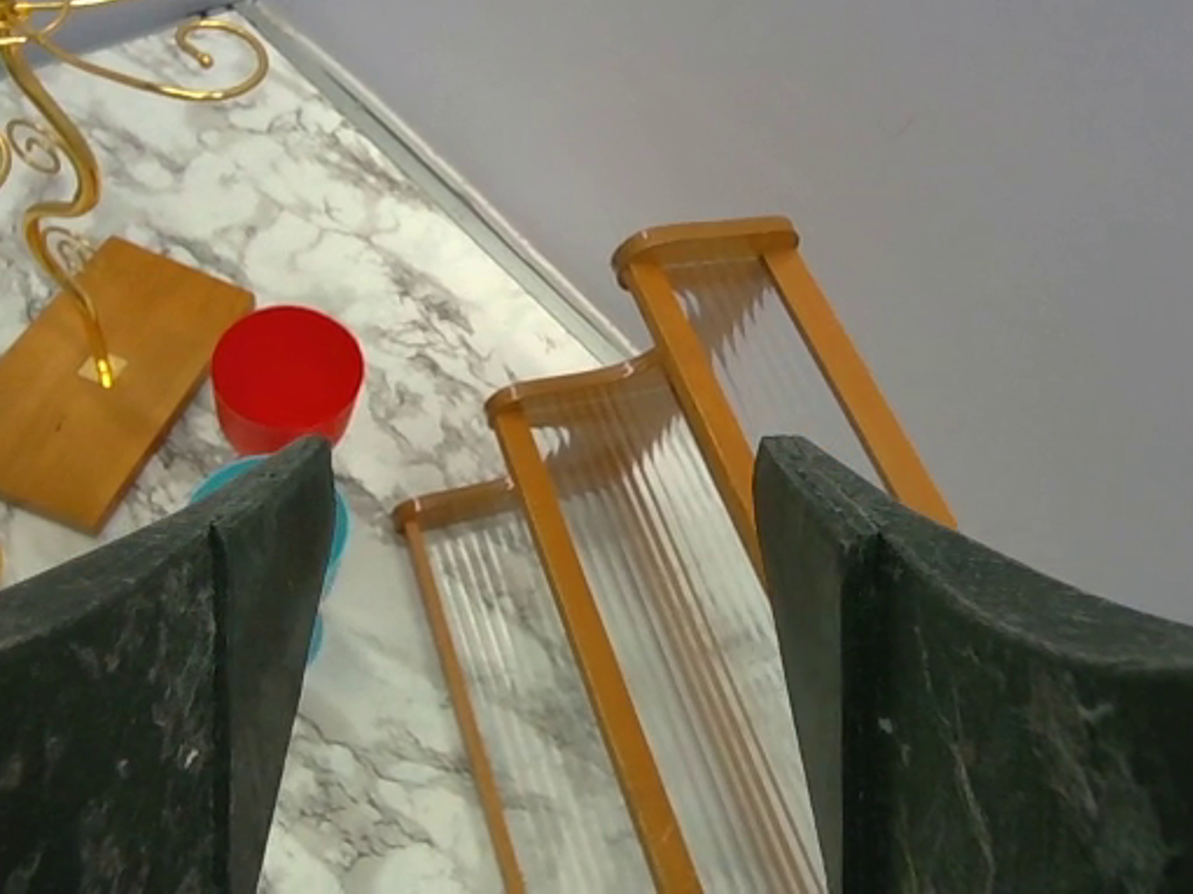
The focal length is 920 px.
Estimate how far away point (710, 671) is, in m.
0.661
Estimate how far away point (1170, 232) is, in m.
0.483
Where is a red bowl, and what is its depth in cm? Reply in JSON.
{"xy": [285, 367], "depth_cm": 54.2}
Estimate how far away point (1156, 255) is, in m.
0.494
